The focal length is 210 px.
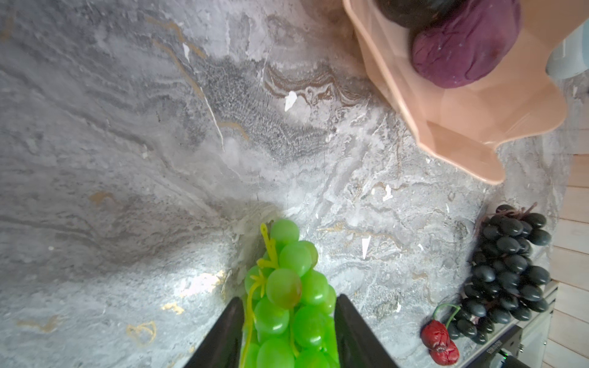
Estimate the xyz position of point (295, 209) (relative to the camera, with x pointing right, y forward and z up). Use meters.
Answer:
(0.004, 0.146, -0.014)

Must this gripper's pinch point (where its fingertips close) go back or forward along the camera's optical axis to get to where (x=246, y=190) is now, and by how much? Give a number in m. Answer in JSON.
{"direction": "forward", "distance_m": 0.033}

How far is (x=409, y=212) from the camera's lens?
0.661 ft

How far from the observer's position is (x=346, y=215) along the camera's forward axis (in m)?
0.167

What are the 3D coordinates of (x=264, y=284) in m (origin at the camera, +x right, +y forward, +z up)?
(-0.013, 0.111, -0.048)

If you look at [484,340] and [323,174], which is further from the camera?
[484,340]

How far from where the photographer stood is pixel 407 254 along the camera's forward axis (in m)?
0.210

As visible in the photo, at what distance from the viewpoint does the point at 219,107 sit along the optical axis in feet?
0.379

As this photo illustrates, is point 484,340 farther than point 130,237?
Yes

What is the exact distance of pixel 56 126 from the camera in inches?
3.49

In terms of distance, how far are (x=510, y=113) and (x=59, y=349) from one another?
1.049 ft

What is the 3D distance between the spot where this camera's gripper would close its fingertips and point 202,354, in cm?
4.2

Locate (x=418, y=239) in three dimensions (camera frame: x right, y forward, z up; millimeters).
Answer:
(134, 214, -50)

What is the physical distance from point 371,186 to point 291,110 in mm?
92

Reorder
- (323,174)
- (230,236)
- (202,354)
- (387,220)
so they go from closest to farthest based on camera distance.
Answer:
(202,354) → (230,236) → (323,174) → (387,220)

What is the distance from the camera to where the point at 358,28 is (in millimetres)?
82

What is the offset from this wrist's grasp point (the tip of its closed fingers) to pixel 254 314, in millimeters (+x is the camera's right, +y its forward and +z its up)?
(-18, 9, -9)

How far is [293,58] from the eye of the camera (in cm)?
12.9

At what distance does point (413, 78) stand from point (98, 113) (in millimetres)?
204

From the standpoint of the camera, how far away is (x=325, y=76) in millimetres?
141

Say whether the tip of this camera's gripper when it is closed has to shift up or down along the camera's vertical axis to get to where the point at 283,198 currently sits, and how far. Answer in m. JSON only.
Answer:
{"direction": "up", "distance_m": 0.044}

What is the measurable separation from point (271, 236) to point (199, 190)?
0.161 ft

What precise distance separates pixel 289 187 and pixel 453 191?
20.5 cm

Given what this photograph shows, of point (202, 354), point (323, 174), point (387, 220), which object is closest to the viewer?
point (202, 354)

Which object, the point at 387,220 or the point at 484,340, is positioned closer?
the point at 387,220

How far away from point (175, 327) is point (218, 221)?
0.063m

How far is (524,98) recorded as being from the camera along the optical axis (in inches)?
6.42
